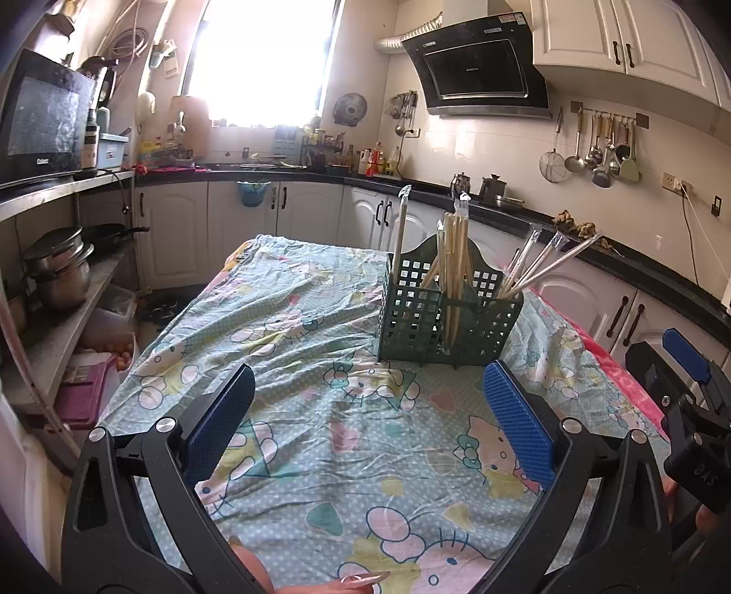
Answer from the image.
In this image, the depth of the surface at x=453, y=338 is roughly 347 millimeters.
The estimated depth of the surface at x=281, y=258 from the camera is 632 millimeters.
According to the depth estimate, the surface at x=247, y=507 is 151 millimeters from the camera.
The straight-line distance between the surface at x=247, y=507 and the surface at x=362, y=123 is 2460 millimeters.
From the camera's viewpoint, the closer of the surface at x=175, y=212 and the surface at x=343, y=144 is the surface at x=175, y=212.
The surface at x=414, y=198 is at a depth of 1184 millimeters.
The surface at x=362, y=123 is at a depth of 2052 millimeters.
